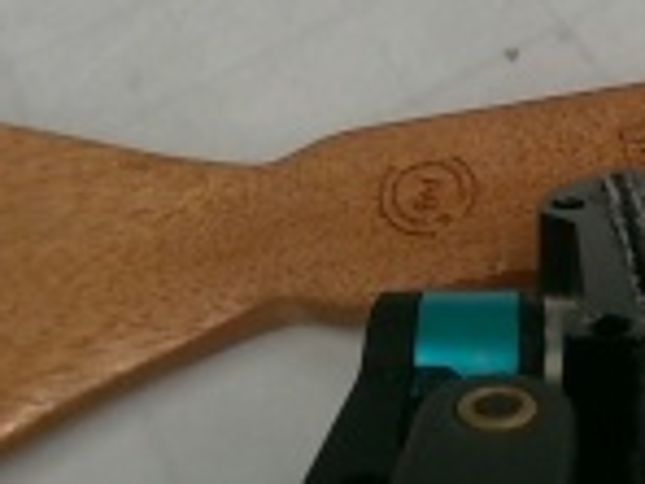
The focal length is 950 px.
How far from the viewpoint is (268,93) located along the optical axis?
0.133 meters

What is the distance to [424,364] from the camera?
0.246 ft

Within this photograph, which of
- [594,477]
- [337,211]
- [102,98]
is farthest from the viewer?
[102,98]

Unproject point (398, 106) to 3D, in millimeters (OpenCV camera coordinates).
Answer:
(10, -18, 126)

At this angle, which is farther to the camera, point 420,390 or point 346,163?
point 346,163

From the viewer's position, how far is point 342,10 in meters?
0.137

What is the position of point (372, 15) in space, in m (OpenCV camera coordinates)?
(0.008, -0.032, 0.135)

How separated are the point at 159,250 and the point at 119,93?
0.041 metres

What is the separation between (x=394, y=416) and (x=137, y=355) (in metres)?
0.045

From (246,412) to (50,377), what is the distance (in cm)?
2.0

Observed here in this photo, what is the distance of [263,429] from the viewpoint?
10.9cm

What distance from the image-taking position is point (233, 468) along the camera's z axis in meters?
0.108

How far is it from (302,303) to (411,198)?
16 mm

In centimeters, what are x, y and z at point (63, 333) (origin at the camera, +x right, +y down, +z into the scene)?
(-2.6, 0.9, 10.4)

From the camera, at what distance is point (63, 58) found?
0.145 m

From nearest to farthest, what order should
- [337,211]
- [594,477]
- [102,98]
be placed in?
[594,477]
[337,211]
[102,98]

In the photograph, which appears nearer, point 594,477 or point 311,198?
point 594,477

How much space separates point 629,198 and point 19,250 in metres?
0.065

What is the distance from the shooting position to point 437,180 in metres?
0.101

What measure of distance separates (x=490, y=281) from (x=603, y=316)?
26 millimetres

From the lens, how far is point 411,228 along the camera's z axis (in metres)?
0.099

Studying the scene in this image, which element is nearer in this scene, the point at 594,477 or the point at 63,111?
the point at 594,477

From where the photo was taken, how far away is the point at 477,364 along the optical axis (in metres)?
0.074
